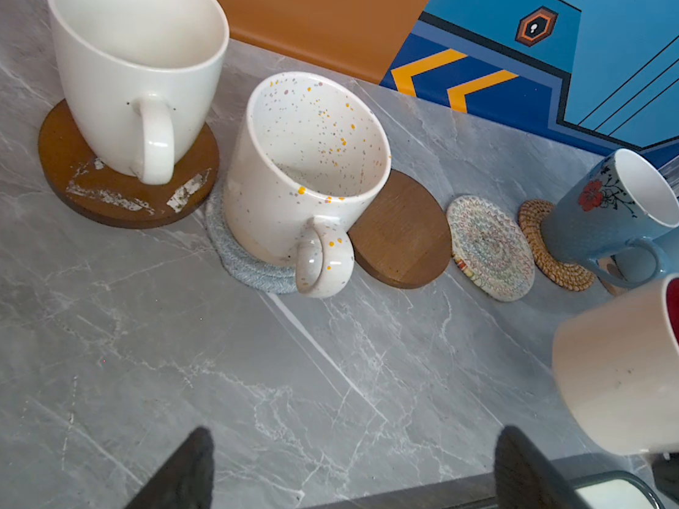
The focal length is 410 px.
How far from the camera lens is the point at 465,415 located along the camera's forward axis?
0.32 m

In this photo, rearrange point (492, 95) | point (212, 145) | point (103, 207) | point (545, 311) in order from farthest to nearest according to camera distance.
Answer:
point (492, 95) > point (545, 311) > point (212, 145) > point (103, 207)

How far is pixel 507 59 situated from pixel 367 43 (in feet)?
0.58

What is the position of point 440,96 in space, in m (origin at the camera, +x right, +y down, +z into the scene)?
(0.131, -0.192, 0.512)

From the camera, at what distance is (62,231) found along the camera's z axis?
0.26 metres

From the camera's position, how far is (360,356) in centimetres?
30.0

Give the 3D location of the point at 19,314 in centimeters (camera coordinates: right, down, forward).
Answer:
(-16.9, 2.9, 23.0)

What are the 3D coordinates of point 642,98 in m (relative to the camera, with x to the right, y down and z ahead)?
(0.435, -0.209, 0.554)

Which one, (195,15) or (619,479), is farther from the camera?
(619,479)

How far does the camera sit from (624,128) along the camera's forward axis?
1.989 ft

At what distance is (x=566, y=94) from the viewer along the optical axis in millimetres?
532

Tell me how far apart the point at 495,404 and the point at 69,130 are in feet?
1.17

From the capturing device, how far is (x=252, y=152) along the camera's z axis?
21.6 centimetres

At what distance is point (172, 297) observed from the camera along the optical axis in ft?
0.87

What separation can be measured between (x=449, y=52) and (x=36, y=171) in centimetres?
40.9

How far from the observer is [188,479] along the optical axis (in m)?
0.08

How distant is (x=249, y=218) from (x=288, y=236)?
2.6 cm

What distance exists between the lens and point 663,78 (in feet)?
1.72

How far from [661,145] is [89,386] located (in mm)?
828

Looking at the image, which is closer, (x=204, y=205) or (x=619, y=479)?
(x=204, y=205)

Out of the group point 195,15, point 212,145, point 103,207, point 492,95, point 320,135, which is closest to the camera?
point 195,15

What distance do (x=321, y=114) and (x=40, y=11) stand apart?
23.7 cm

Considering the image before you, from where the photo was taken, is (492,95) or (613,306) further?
(492,95)
